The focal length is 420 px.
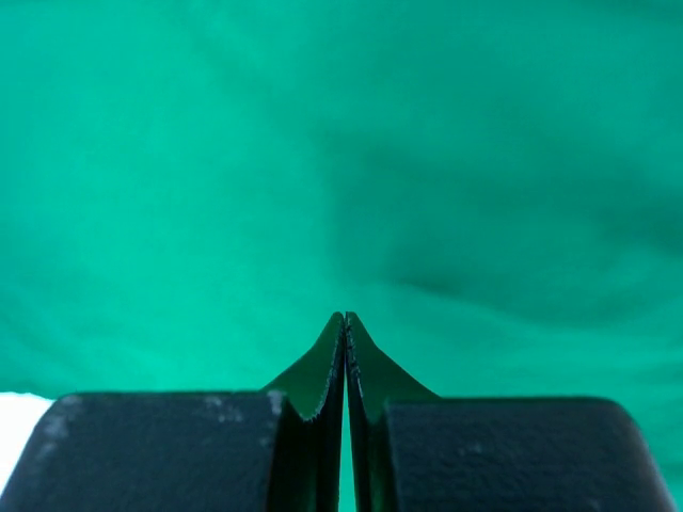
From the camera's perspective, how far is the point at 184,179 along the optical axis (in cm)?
17.5

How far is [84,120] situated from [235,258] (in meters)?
0.09

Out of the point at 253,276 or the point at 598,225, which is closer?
the point at 598,225

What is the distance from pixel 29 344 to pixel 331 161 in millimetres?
249

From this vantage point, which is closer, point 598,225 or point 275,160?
point 598,225

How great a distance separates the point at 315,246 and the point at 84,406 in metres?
0.14

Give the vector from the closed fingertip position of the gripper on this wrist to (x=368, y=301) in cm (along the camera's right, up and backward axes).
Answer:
(0.9, 0.2, -2.4)

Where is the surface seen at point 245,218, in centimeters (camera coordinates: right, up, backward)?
(-4.3, 1.8, -17.4)

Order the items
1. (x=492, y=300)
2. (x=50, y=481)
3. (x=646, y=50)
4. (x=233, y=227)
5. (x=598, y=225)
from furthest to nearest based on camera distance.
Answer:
1. (x=233, y=227)
2. (x=492, y=300)
3. (x=598, y=225)
4. (x=646, y=50)
5. (x=50, y=481)

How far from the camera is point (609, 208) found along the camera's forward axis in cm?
13.0

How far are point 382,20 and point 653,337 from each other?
13.9 centimetres

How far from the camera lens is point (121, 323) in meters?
0.23

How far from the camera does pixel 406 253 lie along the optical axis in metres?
0.16

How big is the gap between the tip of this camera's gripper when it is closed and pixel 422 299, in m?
0.03

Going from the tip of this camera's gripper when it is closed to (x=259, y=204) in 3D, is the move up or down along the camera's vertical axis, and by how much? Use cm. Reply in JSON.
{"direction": "up", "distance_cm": 4.1}

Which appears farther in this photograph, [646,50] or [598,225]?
[598,225]

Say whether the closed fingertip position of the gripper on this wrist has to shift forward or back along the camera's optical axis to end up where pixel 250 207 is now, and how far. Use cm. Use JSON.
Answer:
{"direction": "forward", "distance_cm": 2.2}

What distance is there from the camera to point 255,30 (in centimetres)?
14.0

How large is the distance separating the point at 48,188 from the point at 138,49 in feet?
0.30

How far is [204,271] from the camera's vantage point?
7.64 inches

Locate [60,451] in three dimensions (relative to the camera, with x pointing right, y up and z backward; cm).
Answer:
(-2.2, -1.4, -3.1)

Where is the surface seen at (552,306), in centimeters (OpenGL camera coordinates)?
(7.3, -1.6, -15.1)

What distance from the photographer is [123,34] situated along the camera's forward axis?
156 millimetres

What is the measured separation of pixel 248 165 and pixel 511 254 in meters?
0.10

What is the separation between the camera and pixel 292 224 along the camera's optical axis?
0.17 m

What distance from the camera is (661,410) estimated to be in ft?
0.51

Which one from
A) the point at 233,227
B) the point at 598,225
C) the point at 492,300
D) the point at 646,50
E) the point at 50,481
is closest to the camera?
the point at 50,481
